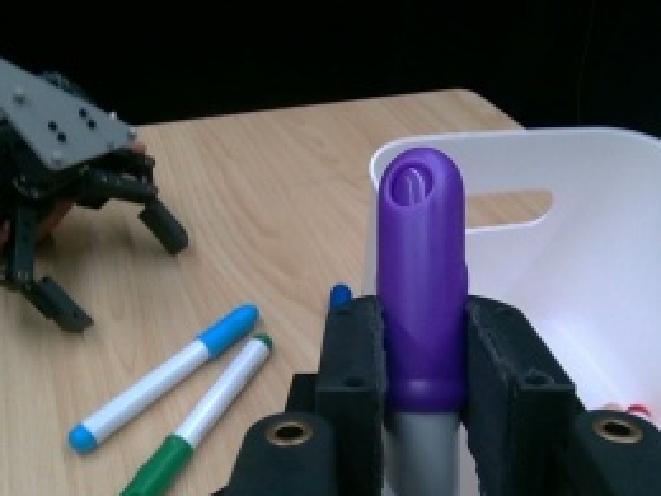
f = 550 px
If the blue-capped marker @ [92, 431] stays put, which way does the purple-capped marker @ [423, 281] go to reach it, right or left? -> left
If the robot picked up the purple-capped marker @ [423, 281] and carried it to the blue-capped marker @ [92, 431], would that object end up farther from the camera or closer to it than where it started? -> farther
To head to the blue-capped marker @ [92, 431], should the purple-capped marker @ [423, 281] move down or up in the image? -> down
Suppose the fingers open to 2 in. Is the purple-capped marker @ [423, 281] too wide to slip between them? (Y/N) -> N
